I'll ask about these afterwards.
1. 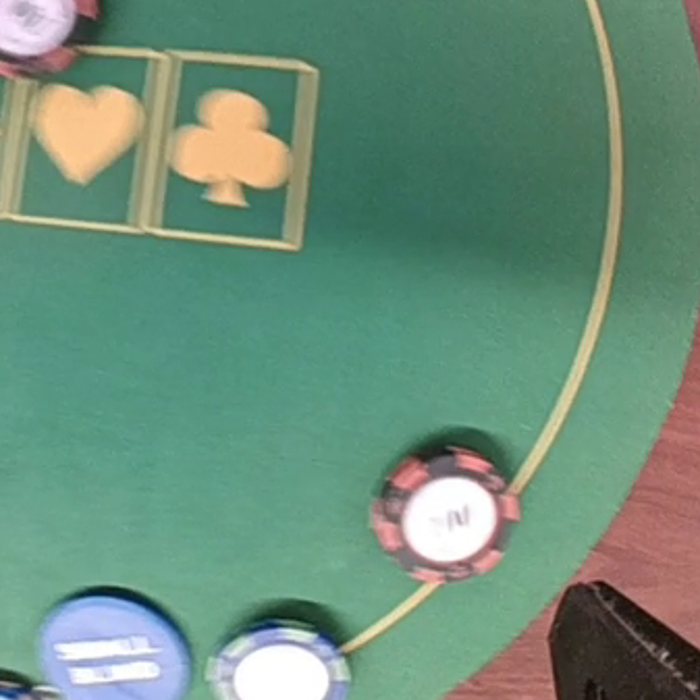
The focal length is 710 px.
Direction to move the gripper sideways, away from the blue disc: right.
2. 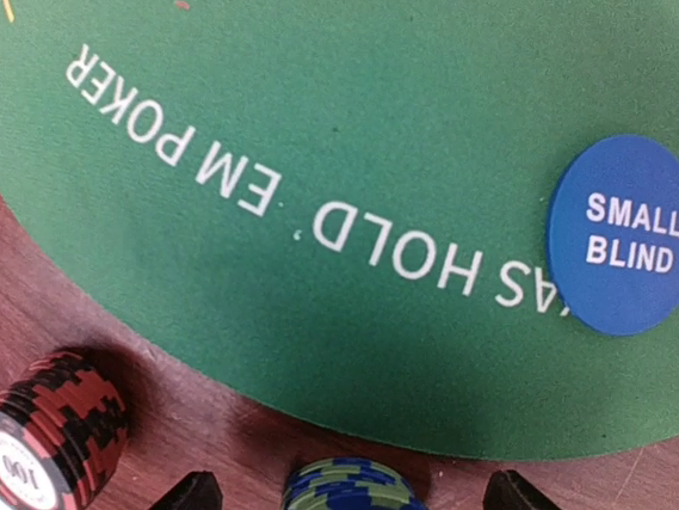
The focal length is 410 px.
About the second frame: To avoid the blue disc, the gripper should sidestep left.
